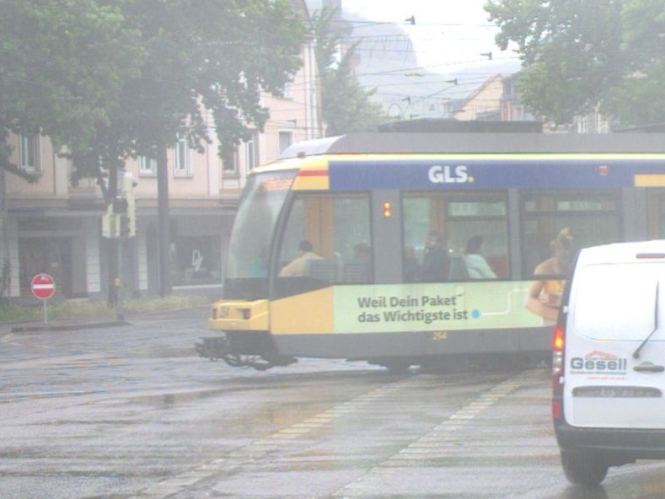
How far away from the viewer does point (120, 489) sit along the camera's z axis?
66.8 ft

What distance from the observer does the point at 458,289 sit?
1548 inches

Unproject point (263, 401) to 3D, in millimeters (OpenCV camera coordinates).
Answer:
(-768, 1679, 32133)

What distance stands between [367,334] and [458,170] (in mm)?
2575

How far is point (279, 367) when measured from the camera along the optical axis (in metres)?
39.6

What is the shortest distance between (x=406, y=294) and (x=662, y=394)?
1907 cm

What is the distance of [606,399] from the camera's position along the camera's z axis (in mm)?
20109

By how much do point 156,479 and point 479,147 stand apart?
19.0 meters

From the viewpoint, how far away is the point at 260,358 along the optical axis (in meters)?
39.5

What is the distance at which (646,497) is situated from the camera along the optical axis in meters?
19.9

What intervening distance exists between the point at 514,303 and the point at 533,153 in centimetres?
209

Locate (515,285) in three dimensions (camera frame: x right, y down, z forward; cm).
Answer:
(251, 48, 3965)

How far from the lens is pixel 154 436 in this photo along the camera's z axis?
26174 millimetres

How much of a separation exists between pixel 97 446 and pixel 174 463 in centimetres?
200

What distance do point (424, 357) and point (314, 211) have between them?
8.88ft

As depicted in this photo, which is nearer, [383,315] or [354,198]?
[383,315]

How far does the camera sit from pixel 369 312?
3897 cm

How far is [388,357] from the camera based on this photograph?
132 ft

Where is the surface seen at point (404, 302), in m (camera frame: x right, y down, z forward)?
(0.98, 0.71, 39.10)
